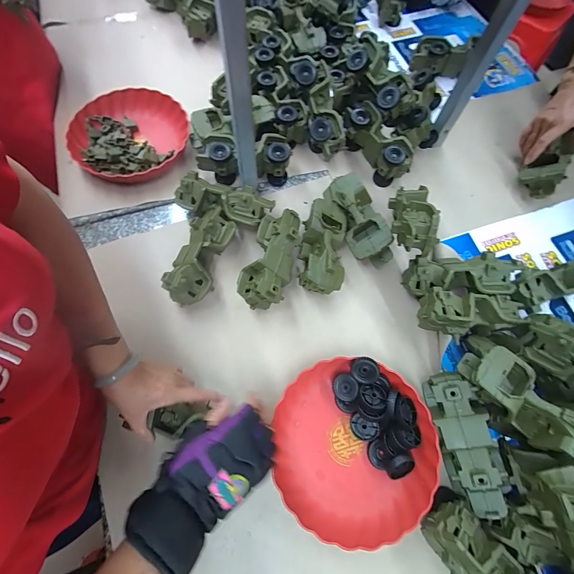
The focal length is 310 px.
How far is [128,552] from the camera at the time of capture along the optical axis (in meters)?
0.28

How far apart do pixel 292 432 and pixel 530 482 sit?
0.33 metres

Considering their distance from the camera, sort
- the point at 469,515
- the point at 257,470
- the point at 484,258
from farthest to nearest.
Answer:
the point at 484,258 > the point at 469,515 > the point at 257,470

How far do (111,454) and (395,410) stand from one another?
449 millimetres

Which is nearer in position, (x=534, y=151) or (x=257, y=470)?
(x=257, y=470)

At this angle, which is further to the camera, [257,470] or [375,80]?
[375,80]

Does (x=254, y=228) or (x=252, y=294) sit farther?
(x=254, y=228)

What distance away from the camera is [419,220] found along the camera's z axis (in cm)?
51.7

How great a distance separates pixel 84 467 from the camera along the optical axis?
1.267ft

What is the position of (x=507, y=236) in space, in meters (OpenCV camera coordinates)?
(0.464, -0.105, 0.651)

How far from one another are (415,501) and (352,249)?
1.327 feet

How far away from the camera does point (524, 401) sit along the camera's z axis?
1.395ft

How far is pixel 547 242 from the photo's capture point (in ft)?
2.12

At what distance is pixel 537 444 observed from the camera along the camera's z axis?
41.3 centimetres

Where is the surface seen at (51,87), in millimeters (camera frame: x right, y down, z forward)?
(-559, -476, 737)

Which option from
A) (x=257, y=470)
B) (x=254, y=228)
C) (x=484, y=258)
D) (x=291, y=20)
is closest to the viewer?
(x=257, y=470)

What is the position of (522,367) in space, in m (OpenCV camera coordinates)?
(0.334, 0.114, 0.439)

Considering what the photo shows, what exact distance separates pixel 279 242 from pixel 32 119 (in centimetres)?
66.1

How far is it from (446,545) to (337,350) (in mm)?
288

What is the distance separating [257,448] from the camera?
0.37m

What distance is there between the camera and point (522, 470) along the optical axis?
426 millimetres

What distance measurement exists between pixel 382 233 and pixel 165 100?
57.3 cm

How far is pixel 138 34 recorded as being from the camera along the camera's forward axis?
86.3cm
